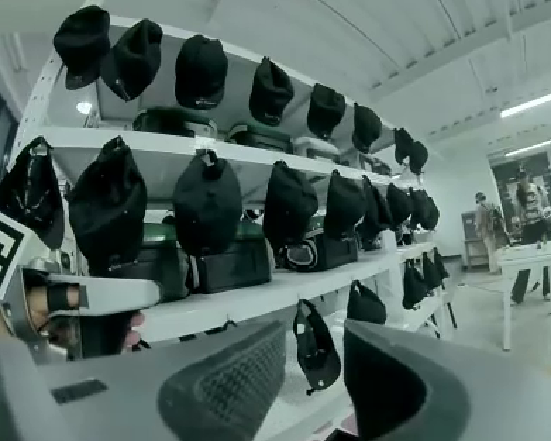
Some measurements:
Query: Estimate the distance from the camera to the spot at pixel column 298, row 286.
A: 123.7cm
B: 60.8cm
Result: B
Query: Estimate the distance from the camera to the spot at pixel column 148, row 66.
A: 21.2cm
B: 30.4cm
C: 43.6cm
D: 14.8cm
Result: C
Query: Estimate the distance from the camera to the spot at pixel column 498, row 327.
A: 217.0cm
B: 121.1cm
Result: B
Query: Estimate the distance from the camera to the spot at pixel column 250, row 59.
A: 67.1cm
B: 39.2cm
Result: A
